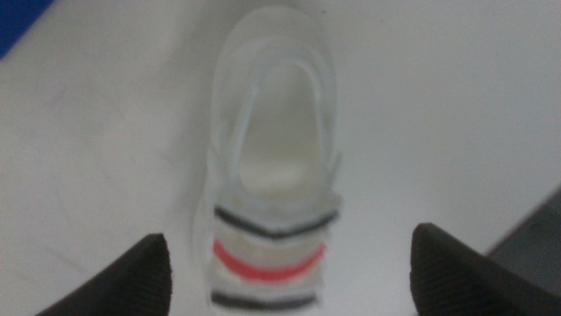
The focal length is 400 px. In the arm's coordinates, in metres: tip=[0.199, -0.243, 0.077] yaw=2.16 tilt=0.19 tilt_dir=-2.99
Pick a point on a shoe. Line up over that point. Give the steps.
Shoe: at (274, 166)
Spot straight below the gripper: (294, 245)
Offset right in the image ≈ -0.004 m
Offset up in the image ≈ 0.021 m
Image right, in the arm's axes = (cos(yaw), sin(yaw)) = (cos(2.16), sin(2.16)) = (-0.556, 0.831)
Image up, in the arm's axes = (-sin(yaw), cos(yaw)) = (-0.831, -0.556)
Move = offset right · image right + offset up · image up = -0.004 · (-0.556, 0.831) + 0.021 · (-0.831, -0.556) = (-0.015, -0.015) m
New position = tip + move = (0.199, -0.243) + (-0.015, -0.015) = (0.184, -0.258) m
Distance to move = √((-0.015)² + (-0.015)²) = 0.021 m
Already lined up (within 0.02 m)? 0.021 ≥ 0.02, so no
